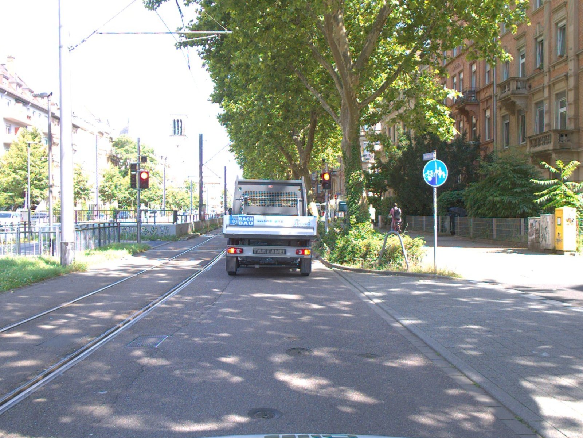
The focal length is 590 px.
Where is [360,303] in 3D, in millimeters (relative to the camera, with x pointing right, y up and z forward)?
(1175, -1374, 10072)

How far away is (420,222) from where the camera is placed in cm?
3845

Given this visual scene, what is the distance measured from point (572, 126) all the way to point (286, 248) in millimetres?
21263

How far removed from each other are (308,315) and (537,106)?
28983 mm

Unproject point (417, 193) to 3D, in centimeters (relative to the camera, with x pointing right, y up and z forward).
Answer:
(752, 144, 3535)

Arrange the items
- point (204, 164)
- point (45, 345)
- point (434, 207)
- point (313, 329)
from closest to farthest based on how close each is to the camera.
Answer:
point (45, 345), point (313, 329), point (434, 207), point (204, 164)

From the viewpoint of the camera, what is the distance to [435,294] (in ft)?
35.2

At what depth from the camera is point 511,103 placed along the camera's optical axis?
3577 cm

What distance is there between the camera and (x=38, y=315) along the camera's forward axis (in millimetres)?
8598

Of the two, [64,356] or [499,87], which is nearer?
[64,356]

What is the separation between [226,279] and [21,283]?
4.29 meters

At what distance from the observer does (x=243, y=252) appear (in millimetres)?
13404

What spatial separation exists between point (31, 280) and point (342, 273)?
7.14 metres

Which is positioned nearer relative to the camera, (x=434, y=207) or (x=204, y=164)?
(x=434, y=207)

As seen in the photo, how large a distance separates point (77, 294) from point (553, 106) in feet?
90.9

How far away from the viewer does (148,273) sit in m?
14.4

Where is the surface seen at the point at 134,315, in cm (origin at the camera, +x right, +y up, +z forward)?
(-231, -135, 862)

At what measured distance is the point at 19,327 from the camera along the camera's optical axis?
783 centimetres

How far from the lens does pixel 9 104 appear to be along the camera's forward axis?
73022mm

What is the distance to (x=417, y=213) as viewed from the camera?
126 ft

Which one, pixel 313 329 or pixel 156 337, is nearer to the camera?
pixel 156 337

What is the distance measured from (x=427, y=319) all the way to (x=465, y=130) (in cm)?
3111

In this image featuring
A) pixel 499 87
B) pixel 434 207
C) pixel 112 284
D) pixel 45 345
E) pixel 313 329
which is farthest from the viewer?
pixel 499 87
